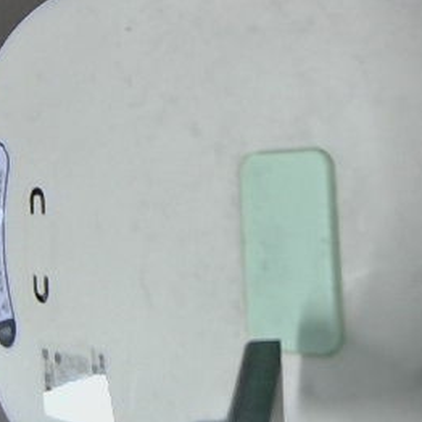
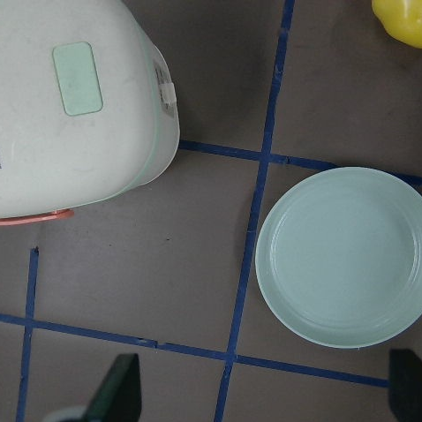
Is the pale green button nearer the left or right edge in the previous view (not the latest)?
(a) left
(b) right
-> b
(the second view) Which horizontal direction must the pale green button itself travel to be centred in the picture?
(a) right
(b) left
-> a
